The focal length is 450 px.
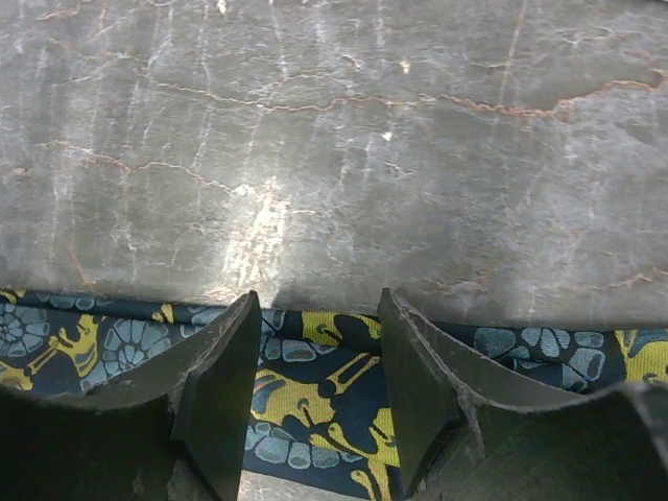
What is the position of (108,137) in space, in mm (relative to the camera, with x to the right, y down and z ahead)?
(-90, -45, 177)

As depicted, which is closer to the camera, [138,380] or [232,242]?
[138,380]

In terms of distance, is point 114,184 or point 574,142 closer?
point 574,142

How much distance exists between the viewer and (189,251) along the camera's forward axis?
170 mm

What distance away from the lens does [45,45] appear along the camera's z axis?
0.599 feet

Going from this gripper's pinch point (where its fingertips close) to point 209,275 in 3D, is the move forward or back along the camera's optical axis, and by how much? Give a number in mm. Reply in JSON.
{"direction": "forward", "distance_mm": 19}

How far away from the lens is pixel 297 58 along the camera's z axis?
6.33 inches

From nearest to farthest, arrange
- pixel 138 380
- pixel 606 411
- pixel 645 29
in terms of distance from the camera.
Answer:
1. pixel 606 411
2. pixel 138 380
3. pixel 645 29

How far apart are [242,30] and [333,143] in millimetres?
55

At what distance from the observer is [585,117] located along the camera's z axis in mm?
142

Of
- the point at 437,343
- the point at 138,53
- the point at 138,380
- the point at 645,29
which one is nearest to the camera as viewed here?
the point at 138,380

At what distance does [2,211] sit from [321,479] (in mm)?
170

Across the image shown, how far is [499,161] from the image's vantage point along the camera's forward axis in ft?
0.483

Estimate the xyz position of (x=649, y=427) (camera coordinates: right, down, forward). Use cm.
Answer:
(2.3, 1.3, 3.3)

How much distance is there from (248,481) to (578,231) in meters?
0.143

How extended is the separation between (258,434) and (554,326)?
10.6cm

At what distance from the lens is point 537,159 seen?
145 mm

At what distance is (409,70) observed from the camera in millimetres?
153

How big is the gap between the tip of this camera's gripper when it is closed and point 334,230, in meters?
0.026

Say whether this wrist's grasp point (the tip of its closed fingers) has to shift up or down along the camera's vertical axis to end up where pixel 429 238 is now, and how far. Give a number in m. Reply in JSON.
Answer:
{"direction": "up", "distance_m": 0.021}

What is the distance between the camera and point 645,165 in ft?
0.455

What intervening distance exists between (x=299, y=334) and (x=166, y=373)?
7.7 cm

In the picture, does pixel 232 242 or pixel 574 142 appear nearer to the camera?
pixel 574 142

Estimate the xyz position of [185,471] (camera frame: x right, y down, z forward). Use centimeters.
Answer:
(-2.3, 3.4, 6.9)

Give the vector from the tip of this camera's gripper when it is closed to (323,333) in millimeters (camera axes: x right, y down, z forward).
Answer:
(1, 11, 6)

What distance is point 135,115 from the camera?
6.86 inches
